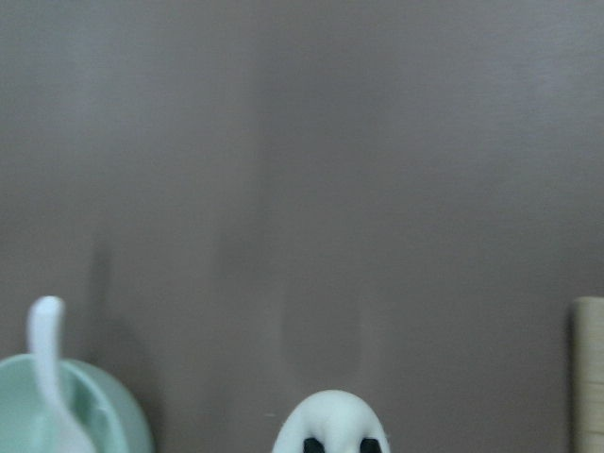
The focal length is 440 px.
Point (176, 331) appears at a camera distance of 29.3 centimetres.
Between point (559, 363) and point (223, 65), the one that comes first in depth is point (559, 363).
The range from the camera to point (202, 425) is 27.6 centimetres.
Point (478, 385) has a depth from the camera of 23.7 centimetres.
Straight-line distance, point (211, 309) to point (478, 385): 16.7 centimetres.
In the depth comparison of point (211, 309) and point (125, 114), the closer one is point (211, 309).
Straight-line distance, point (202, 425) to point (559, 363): 21.0 centimetres.
